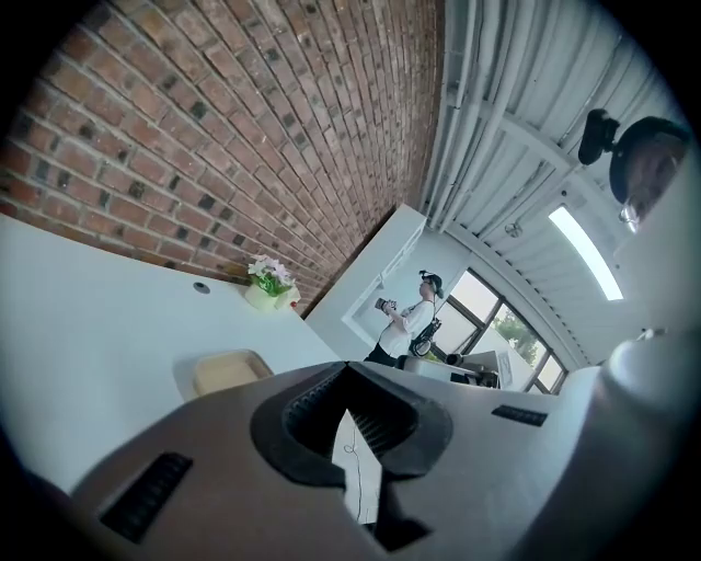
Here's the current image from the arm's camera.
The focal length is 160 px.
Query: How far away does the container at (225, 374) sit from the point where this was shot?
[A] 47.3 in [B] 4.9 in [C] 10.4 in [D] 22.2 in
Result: [C]
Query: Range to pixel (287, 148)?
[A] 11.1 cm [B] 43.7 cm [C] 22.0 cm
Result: [B]
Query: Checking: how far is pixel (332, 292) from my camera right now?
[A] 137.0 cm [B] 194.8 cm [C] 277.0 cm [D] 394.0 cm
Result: [A]
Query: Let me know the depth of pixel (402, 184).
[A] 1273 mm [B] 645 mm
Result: [A]
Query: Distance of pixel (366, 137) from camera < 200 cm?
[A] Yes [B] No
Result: [A]
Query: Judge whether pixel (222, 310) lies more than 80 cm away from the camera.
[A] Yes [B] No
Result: [B]
